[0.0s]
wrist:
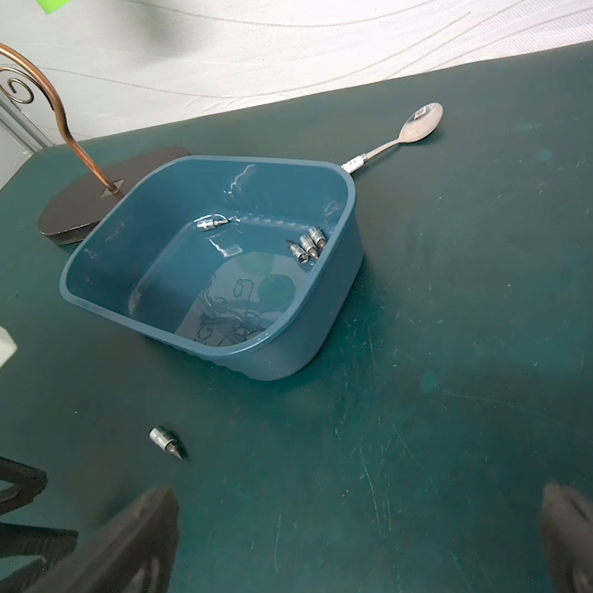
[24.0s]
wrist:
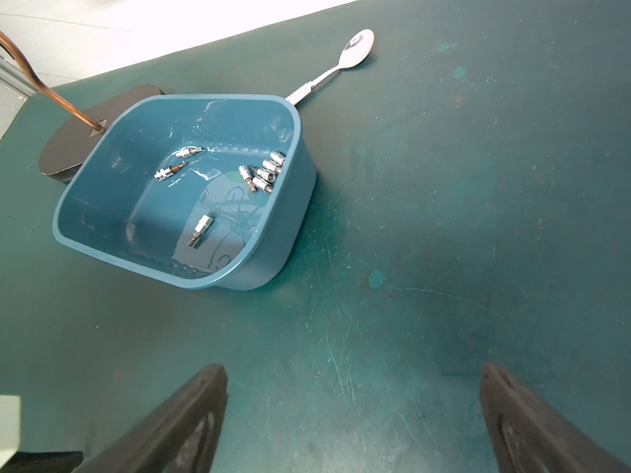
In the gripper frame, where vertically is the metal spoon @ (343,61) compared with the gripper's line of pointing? up 11.8 cm
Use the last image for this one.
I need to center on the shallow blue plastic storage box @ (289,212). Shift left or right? left
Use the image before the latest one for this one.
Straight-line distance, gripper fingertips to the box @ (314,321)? 17.4 cm
